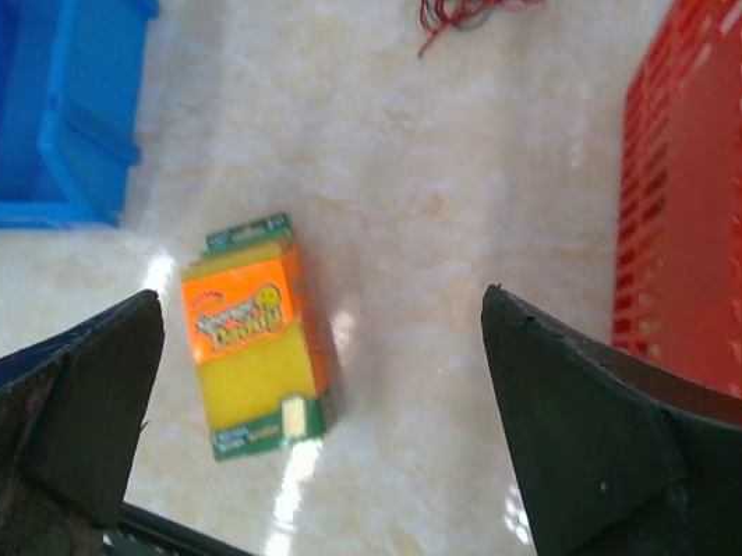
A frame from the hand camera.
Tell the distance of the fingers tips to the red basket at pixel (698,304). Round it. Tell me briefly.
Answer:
The distance from the fingertips to the red basket at pixel (698,304) is 16 cm.
